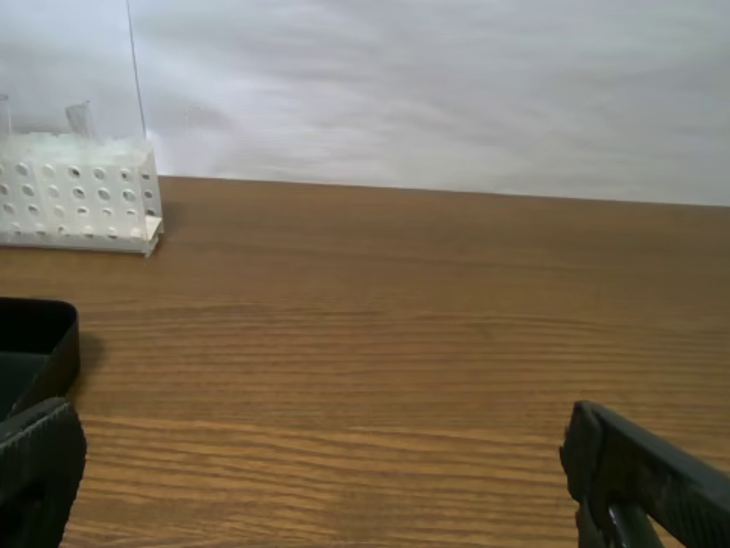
**How far off is the pale backdrop at (476, 93) from whoever took this picture? Use a full sentence.**
As far as I can tell, the pale backdrop at (476, 93) is 57.5 centimeters from the camera.

**The point at (537, 293) is it farther from camera than the point at (168, 321)? Answer yes or no.**
Yes.

**Which sits further from the lens, the point at (32, 140) or the point at (539, 191)? Use a full sentence.**
Measured from the camera, the farther of the point at (539, 191) and the point at (32, 140) is the point at (539, 191).

**Camera-to-point at (507, 364) range? Use a full sentence.**
The point at (507, 364) is at a depth of 37.7 centimeters.

**Check: the point at (415, 244) nearer than 100 centimeters to camera? Answer yes or no.**
Yes.

**Checking: how far is the point at (568, 174) from my camera right now? Use a full sentence.**
The distance from the camera to the point at (568, 174) is 63.3 centimeters.

**Estimate the true distance between the pale backdrop at (476, 93) and the point at (415, 244). Use a full sentence.**
In the real scene, the pale backdrop at (476, 93) and the point at (415, 244) are separated by 19.7 centimeters, point to point.

